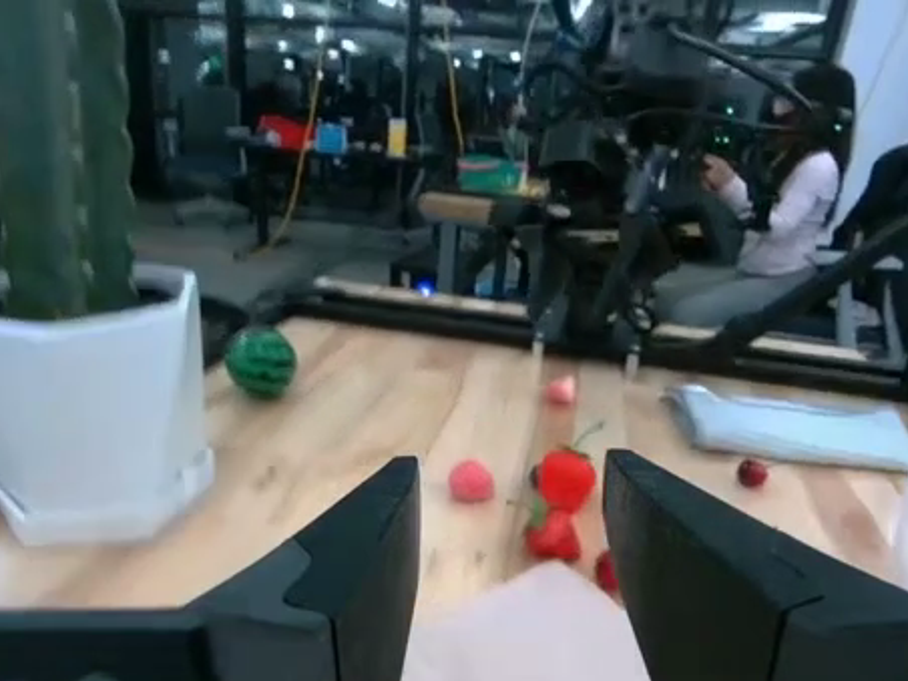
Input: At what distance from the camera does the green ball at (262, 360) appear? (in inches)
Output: 22.4 in.
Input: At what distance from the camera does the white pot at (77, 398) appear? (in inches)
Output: 13.4 in.
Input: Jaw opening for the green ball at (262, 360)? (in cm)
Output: 6.1 cm.
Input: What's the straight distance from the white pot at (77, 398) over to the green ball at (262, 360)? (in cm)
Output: 23.2 cm.
